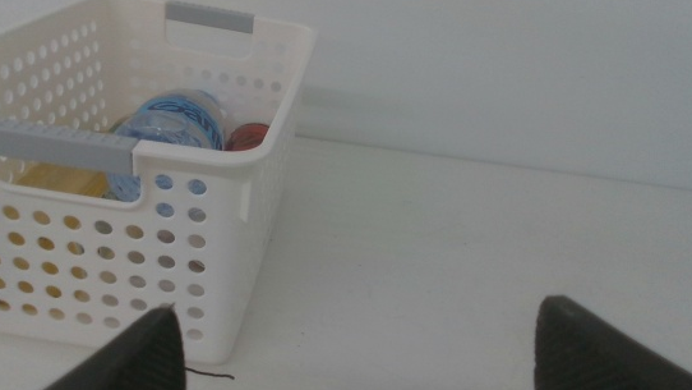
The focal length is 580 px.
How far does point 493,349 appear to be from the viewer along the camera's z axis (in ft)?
1.26

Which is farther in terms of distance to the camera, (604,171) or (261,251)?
(604,171)

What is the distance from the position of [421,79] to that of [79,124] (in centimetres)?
32.5

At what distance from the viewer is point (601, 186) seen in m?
0.63

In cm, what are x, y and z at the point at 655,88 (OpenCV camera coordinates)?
(31.5, -10.8, 59.2)

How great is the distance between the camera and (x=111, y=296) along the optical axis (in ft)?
1.00

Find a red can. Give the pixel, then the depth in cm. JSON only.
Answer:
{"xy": [247, 137], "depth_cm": 48.2}

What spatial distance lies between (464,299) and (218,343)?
0.19 m

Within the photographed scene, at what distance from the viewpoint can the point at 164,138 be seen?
0.34 metres

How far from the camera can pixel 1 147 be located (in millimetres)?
247

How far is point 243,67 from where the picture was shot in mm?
486

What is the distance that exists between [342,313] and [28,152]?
0.728 ft

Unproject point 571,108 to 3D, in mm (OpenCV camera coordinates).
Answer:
(235, -91, 606)

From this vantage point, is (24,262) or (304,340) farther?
(304,340)

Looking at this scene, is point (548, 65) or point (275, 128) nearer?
point (275, 128)

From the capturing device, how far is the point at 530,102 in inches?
23.82

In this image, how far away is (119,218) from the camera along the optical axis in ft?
0.89

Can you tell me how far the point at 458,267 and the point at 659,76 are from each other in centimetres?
31.3

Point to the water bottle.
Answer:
(178,117)

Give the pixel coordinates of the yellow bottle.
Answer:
[54,179]

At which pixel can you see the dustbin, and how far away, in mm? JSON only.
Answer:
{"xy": [233, 209], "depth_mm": 266}
